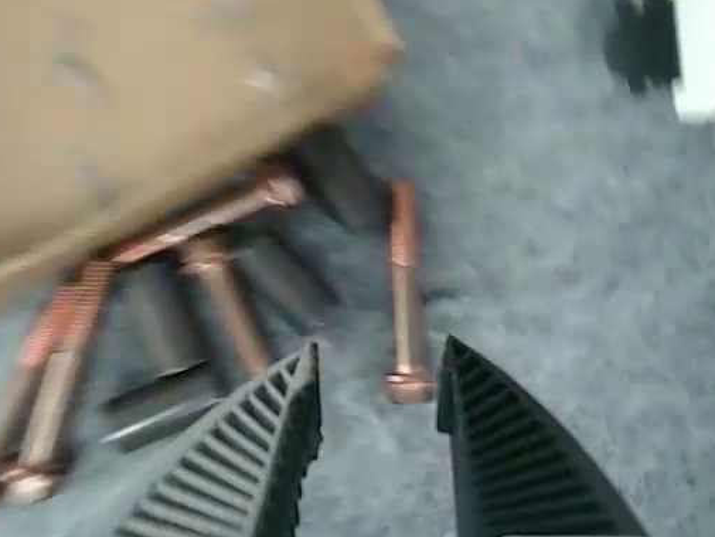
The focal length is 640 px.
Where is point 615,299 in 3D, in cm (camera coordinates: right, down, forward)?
(8.6, 1.0, 20.9)

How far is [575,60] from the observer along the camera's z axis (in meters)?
0.216

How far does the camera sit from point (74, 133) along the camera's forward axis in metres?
0.222

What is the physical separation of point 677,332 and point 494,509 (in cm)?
15.1

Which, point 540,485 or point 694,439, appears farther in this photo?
point 694,439

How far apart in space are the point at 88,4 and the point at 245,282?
111mm

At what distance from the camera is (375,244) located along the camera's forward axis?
0.692 ft

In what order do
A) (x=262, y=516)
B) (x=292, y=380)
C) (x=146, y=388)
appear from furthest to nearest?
1. (x=146, y=388)
2. (x=292, y=380)
3. (x=262, y=516)

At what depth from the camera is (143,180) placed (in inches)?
8.61

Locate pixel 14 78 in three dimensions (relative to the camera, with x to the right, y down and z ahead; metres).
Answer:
(-0.115, -0.064, 0.225)

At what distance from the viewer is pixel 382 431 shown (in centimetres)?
20.6

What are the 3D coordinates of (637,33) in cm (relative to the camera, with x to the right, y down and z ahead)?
(9.0, -7.5, 20.4)

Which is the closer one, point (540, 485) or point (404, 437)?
point (540, 485)

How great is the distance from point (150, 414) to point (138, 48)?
0.123m

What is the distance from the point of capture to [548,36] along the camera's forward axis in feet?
0.712

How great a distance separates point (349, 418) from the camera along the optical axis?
0.206m

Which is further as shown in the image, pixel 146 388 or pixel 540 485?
pixel 146 388

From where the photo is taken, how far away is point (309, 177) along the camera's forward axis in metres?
0.210

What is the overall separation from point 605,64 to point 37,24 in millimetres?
193

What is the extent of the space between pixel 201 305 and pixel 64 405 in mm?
52

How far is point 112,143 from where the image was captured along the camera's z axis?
0.727 ft

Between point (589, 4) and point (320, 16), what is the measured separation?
9.1 cm

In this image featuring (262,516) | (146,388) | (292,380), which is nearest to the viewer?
(262,516)
